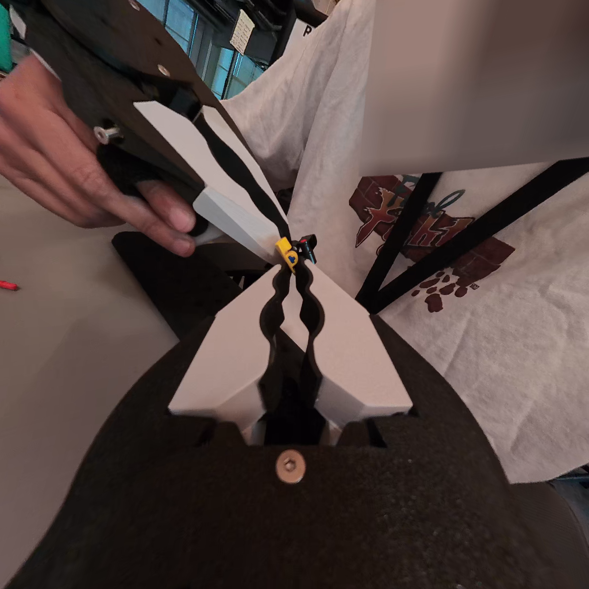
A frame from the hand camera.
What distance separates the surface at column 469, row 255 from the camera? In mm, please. 192
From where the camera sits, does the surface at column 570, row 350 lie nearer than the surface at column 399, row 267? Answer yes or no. Yes
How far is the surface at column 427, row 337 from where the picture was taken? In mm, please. 203
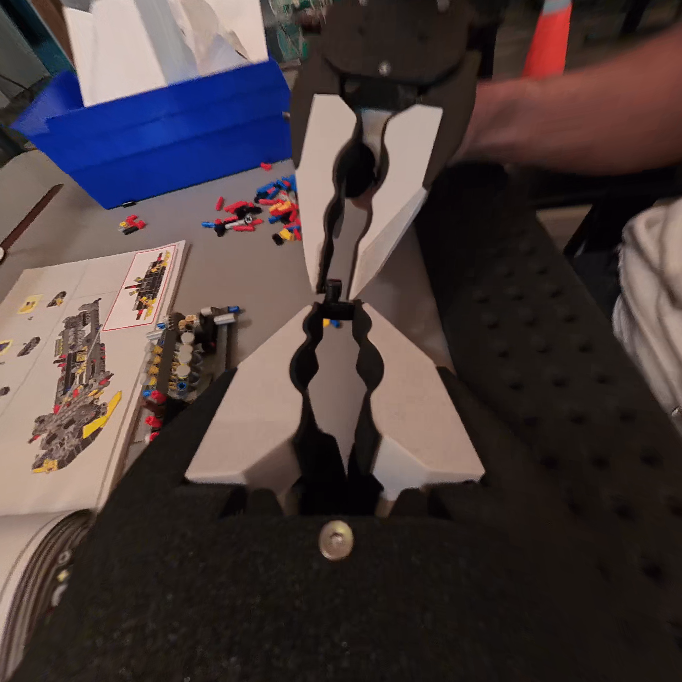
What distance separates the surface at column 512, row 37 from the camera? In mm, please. 2544
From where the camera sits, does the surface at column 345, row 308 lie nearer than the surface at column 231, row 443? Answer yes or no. No
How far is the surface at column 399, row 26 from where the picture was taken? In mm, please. 142
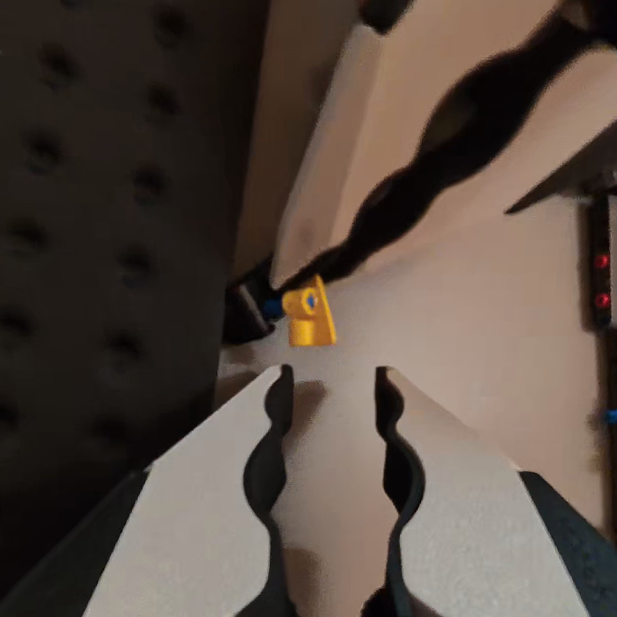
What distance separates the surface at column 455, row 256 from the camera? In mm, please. 195
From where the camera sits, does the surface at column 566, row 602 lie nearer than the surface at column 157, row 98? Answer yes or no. Yes
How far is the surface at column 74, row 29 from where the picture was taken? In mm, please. 147
